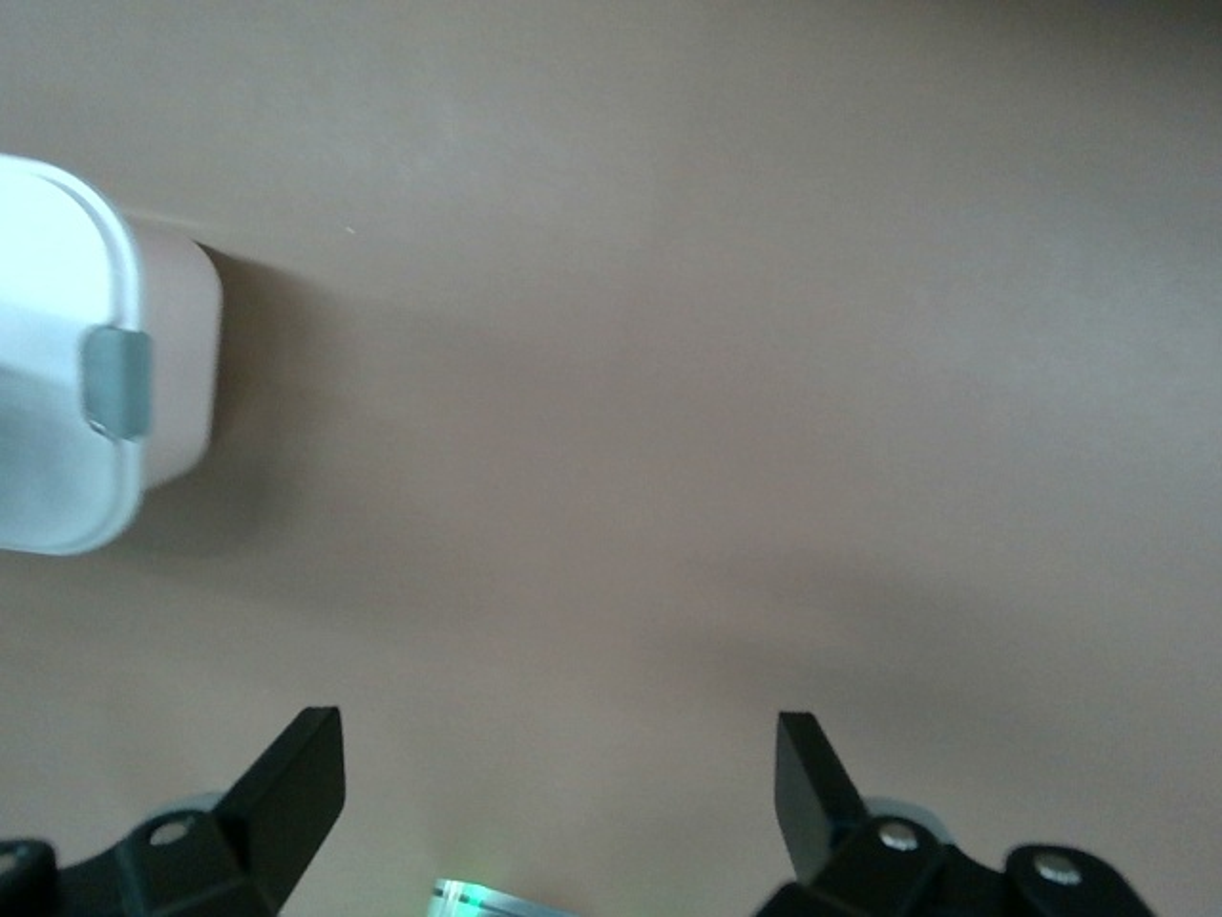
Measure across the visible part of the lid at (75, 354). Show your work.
Actual size ≈ 23.2 cm
Edge pixels: (75, 178), (75, 553)
Apparent size = 553 − 178 = 375 px
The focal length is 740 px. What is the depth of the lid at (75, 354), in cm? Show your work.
Depth = focal length × actual size ÷ apparent size = 740 × 23.2 ÷ 375 = 45.8 cm
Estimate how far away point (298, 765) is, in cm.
12.9
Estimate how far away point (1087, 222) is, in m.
0.536
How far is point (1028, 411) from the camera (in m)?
0.563
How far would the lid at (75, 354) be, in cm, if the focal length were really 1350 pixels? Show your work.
Depth = focal length × actual size ÷ apparent size = 1350 × 23.2 ÷ 375 = 83.5 cm
